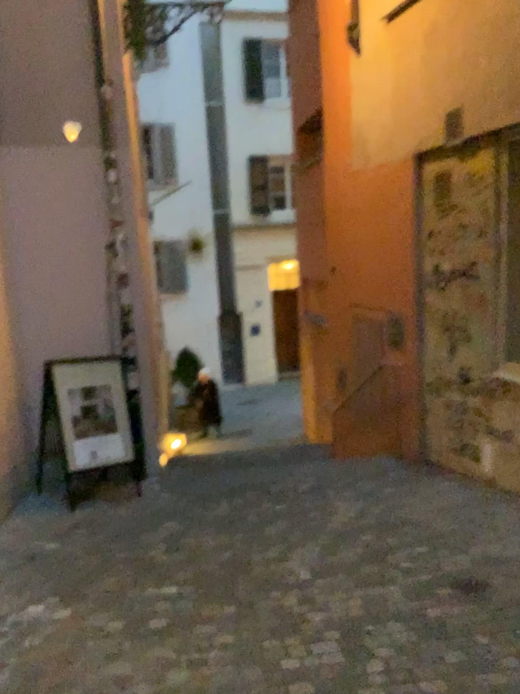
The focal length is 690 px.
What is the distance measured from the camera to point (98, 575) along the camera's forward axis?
372cm

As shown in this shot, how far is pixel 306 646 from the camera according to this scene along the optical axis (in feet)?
9.21

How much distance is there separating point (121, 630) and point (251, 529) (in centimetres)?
151

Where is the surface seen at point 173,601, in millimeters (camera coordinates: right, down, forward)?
(-423, 1238, 3346)

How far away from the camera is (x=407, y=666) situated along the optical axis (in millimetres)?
2585

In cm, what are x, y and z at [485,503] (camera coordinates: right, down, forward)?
(147, 102, 451)

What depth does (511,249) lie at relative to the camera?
15.9 ft

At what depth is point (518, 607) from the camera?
2986 millimetres

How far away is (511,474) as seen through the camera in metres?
4.63

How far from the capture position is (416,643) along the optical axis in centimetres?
275

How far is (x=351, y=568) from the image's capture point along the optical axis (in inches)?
143

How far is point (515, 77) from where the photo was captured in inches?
168

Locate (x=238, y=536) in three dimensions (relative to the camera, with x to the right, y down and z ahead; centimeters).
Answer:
(-14, 118, 432)
